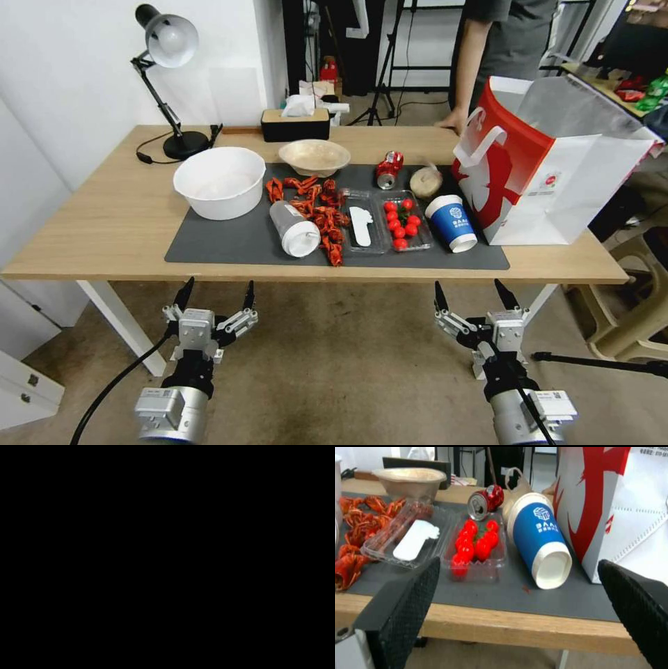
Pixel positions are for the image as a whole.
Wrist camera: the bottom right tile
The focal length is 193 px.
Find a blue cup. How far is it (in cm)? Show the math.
Location: (541, 539)
Edge pixels: (517, 549), (561, 533)
Span in pixels = √((561 - 517)² + (549 - 533)²) = 47 px
True span ≈ 7.4 cm
Distance from the camera = focal length · true span / span in pixels = 193 · 7.4 / 47 = 30.4 cm
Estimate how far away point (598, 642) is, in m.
0.228
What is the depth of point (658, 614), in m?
0.075
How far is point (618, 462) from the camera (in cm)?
25.2
